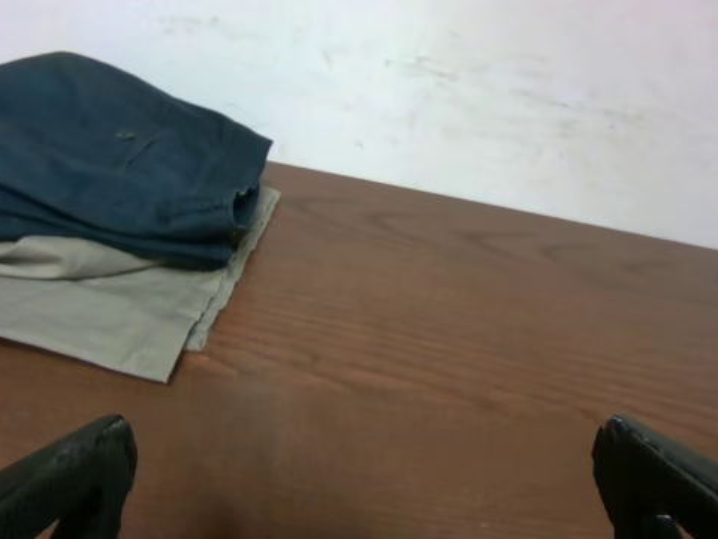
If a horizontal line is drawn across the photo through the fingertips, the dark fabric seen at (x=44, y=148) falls above it.
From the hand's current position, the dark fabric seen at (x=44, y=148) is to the left.
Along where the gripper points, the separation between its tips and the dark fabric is 26cm.
